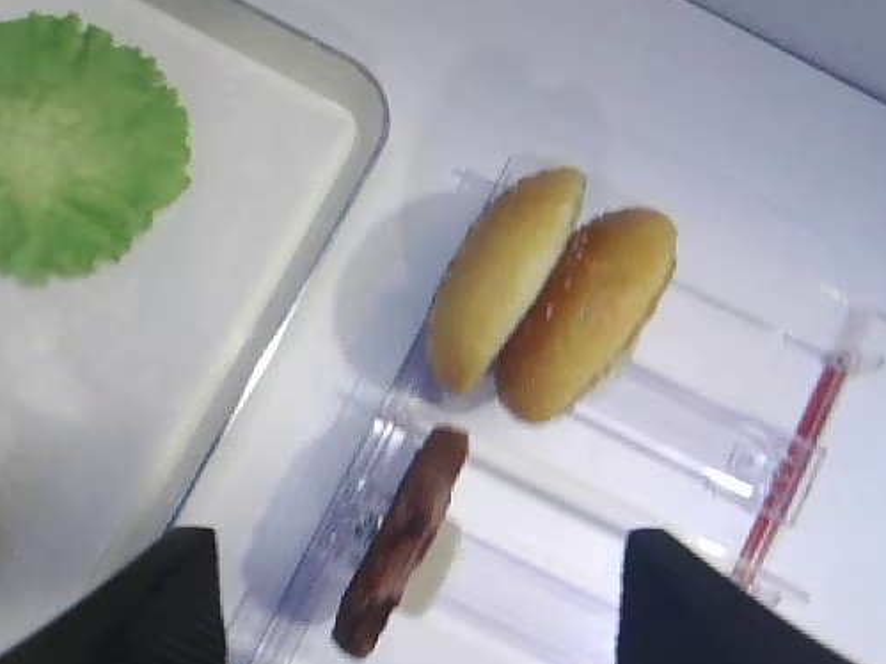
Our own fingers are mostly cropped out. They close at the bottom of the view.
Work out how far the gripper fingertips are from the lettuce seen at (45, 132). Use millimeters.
326 millimeters.
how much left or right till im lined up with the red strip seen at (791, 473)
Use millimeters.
Right by 161 millimeters.
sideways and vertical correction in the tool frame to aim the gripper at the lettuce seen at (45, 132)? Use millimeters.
Left by 158 millimeters; up by 42 millimeters.
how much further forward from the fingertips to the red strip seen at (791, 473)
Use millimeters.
243 millimeters.
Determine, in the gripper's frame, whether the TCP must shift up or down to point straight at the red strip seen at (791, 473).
Down.
